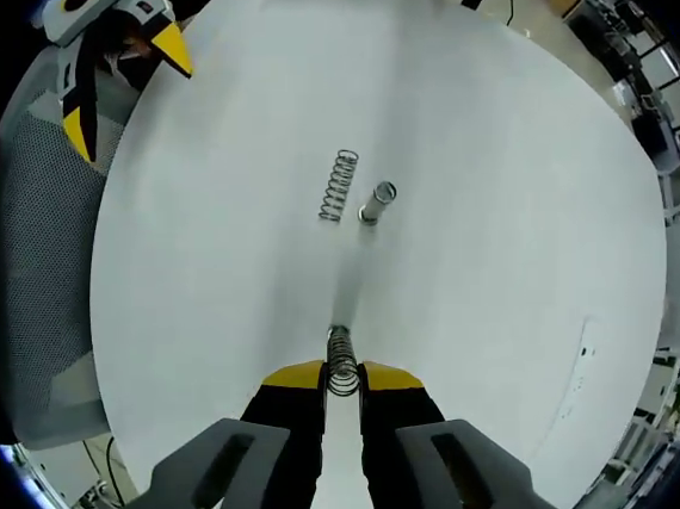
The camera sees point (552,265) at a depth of 7.4 inches.
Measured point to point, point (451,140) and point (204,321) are 9.9 inches apart.
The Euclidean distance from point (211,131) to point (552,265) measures 13.6 inches.
